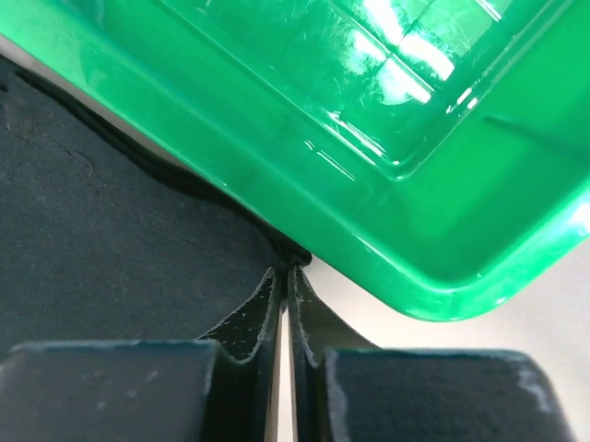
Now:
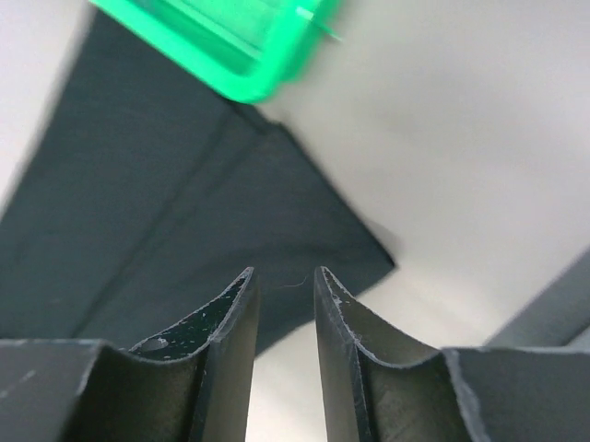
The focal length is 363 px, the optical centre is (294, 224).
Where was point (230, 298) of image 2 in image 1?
on the gripper
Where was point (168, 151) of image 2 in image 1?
[142, 257]
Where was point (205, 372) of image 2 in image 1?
on the gripper
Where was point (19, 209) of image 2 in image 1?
out of view
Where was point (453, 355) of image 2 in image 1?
on the gripper
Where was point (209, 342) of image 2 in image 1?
on the gripper
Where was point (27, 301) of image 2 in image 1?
out of view
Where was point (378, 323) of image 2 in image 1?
on the gripper
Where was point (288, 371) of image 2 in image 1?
out of view
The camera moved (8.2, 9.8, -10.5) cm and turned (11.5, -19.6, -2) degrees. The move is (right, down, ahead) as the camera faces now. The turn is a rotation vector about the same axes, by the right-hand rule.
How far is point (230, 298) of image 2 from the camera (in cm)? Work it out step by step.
Same point in image 1: it moves with the camera, so can't triangulate
Depth ≈ 10.4 cm
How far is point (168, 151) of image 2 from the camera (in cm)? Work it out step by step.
Same point in image 1: (142, 257)
Lens distortion: small
Without the rotation = (142, 257) rotated by (-11.5, 19.6, 2) degrees = (269, 325)
Disparity in y = 325 - 151 = 174 px
Pixels from centre = 325 - 224 = 101 px
Depth = (focal length · move down - pixels from centre · move ahead) / disparity = (363 · 9.8 - 101 · (-10.5)) / 174 = (3557.4 - (-1060.5)) / 174 = 4617.9 / 174 = 26.5 cm
